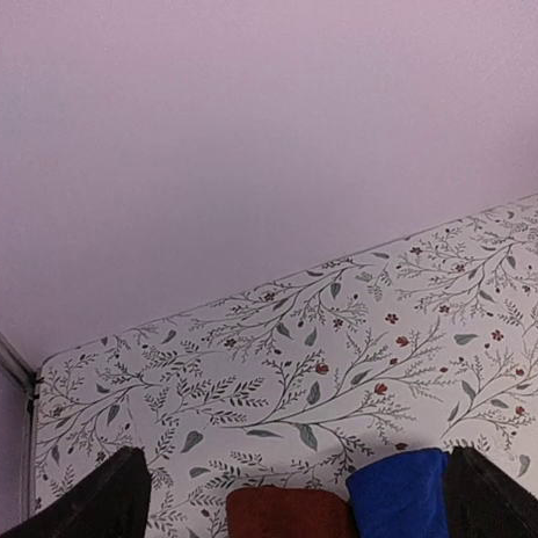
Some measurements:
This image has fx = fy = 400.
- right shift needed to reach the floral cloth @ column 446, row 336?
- yes
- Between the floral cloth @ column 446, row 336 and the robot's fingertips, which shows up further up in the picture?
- the floral cloth @ column 446, row 336
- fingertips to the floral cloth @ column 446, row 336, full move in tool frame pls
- 18.9 cm right, then 18.7 cm down, then 32.7 cm forward
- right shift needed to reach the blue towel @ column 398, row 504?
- yes
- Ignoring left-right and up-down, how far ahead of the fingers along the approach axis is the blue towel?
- approximately 10.7 cm
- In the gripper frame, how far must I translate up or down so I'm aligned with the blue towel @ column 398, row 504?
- 20.3 cm down
